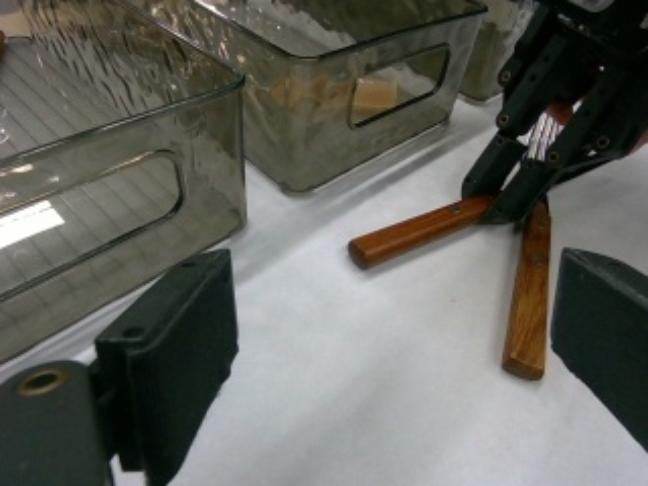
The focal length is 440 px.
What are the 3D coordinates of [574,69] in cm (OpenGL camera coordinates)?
(12.5, 8.7, -20.9)

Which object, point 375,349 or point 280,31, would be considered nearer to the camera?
point 375,349

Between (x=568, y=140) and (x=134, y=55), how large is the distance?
0.21m

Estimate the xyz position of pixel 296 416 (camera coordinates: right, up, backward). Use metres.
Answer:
(-0.009, -0.062, -0.157)

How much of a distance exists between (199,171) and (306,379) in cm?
9.1

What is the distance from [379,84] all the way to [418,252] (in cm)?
15.7

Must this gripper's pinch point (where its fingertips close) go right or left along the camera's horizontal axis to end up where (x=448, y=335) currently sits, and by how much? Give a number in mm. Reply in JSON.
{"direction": "right", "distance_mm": 35}

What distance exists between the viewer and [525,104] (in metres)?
0.22

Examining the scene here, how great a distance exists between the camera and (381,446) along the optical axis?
0.496ft

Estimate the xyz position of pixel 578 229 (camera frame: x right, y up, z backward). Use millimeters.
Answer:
(146, 8, -240)

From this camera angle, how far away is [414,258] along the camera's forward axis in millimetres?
215

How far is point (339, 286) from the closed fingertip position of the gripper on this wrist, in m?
0.09

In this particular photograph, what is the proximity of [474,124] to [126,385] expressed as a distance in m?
0.30

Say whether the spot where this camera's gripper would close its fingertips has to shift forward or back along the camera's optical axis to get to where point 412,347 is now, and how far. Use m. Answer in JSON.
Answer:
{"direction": "forward", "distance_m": 0.068}

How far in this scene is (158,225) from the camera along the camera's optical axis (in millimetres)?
177

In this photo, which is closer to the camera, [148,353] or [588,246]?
[148,353]

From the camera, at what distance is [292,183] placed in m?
0.23

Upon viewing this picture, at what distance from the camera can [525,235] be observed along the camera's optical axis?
8.60 inches

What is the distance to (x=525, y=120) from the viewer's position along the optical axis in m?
0.22

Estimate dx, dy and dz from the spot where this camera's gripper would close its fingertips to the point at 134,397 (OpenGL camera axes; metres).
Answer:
(-0.046, -0.015, 0.047)

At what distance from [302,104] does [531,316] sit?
13.8 centimetres

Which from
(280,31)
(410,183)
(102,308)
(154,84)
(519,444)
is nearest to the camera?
(519,444)

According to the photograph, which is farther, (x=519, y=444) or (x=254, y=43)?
(x=254, y=43)

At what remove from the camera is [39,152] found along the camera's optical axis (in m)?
0.13

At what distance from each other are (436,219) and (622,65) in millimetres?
105

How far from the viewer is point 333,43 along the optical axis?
368mm

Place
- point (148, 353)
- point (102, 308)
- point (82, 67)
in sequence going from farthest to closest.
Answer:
point (82, 67), point (102, 308), point (148, 353)
